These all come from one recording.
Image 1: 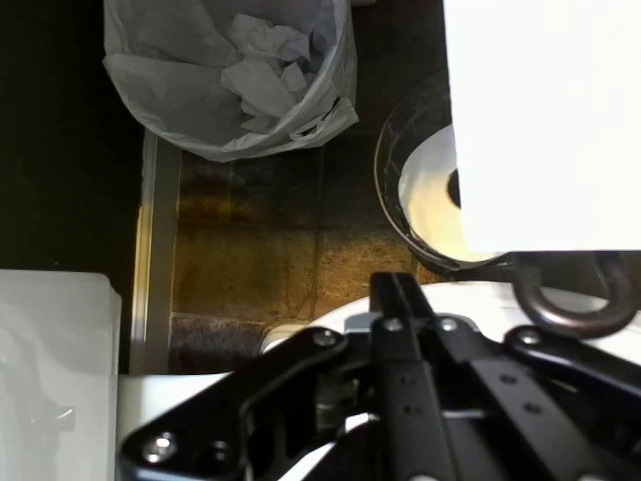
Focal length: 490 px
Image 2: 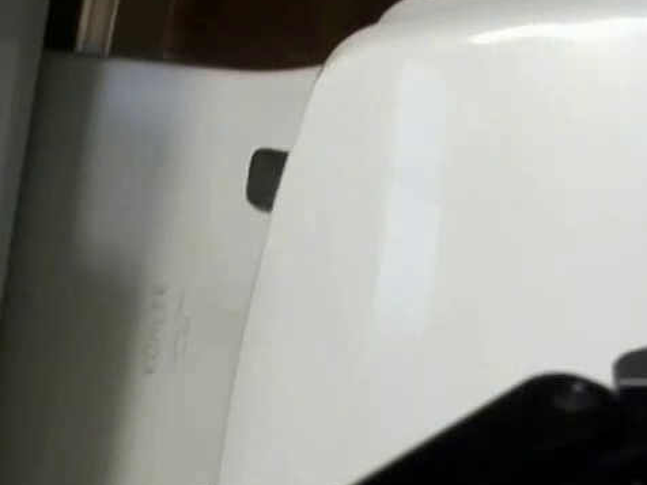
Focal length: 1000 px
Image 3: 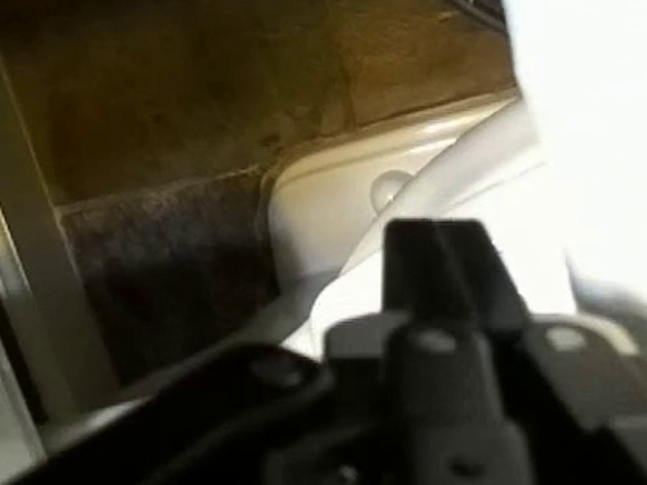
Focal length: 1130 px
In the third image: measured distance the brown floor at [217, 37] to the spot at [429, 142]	6.4 inches
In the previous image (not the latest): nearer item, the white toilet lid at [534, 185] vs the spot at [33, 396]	the white toilet lid at [534, 185]
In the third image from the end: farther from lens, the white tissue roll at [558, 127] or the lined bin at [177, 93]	the lined bin
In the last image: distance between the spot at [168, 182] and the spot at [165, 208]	0.8 inches
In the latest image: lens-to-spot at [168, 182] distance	32.5 inches
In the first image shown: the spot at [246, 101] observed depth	26.8 inches
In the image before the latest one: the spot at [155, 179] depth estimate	16.5 inches
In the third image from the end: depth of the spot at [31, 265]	21.7 inches
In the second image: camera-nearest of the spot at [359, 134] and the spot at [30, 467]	the spot at [359, 134]
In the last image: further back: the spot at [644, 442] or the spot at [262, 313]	the spot at [262, 313]
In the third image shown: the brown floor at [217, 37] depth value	30.6 inches
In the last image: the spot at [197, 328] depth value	34.0 inches
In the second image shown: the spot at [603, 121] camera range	12.3 inches
